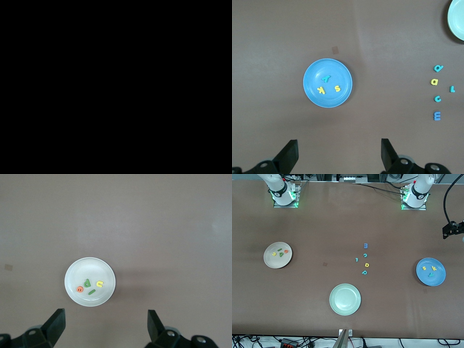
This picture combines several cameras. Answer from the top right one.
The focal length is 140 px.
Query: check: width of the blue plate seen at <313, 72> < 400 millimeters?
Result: yes
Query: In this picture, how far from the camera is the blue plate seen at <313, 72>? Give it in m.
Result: 0.572 meters
